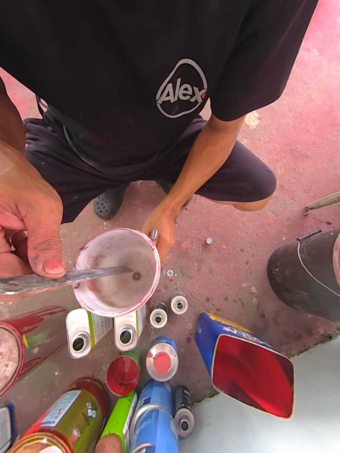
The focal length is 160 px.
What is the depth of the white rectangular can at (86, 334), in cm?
48.7
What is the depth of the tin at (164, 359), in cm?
51.9
